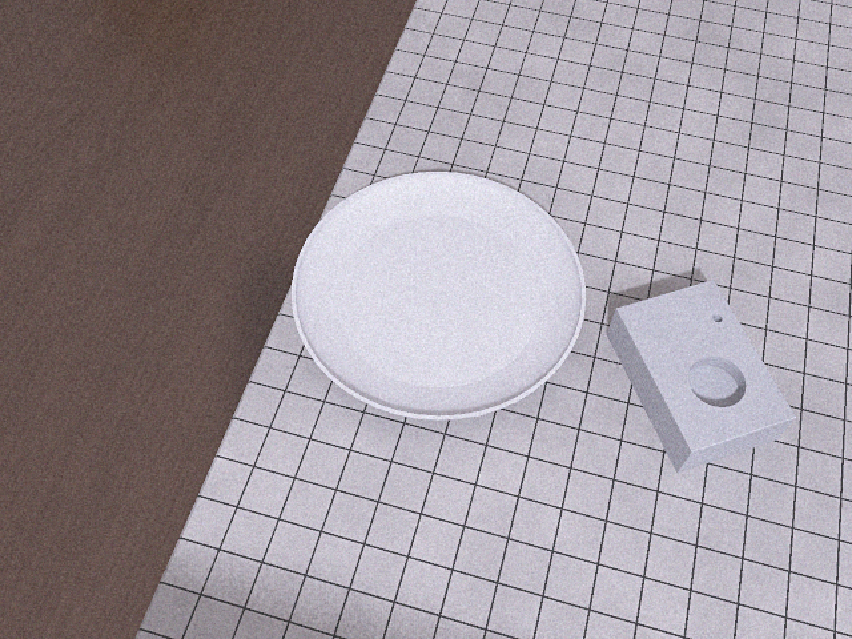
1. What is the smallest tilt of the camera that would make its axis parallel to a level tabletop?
Roughly 59°
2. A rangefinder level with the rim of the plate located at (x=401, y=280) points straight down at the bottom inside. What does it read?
Roughly 1.3 cm
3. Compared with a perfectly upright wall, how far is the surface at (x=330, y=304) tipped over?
Roughly 75°
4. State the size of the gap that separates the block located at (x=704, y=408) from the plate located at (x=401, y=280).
Roughly 1.6 cm
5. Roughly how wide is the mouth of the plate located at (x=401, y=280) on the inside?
Roughly 17.1 cm
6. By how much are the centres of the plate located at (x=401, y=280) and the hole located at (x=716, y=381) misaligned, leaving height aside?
Roughly 16.6 cm
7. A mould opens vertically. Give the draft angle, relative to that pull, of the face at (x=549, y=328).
Roughly 72°
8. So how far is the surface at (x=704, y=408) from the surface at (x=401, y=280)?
Roughly 19.3 cm
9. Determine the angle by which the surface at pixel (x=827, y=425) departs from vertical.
Roughly 90°
